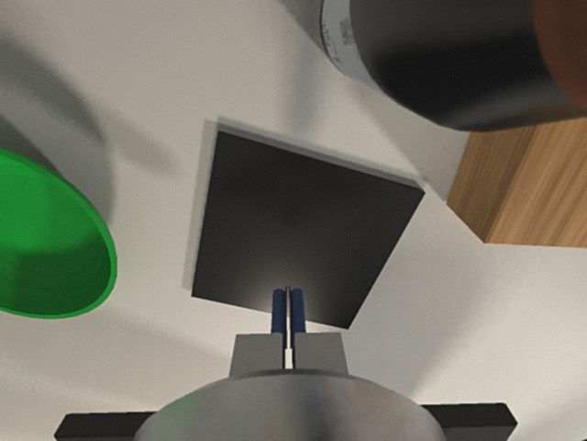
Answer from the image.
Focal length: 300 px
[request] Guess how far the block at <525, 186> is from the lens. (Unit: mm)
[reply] Approx. 104 millimetres
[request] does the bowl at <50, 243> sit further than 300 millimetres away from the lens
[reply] Nope
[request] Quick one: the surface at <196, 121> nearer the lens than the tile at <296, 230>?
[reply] Yep
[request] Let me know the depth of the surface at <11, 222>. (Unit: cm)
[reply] Approx. 15.0 centimetres
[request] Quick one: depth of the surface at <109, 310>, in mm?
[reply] Approx. 186 millimetres
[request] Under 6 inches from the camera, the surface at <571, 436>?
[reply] Nope
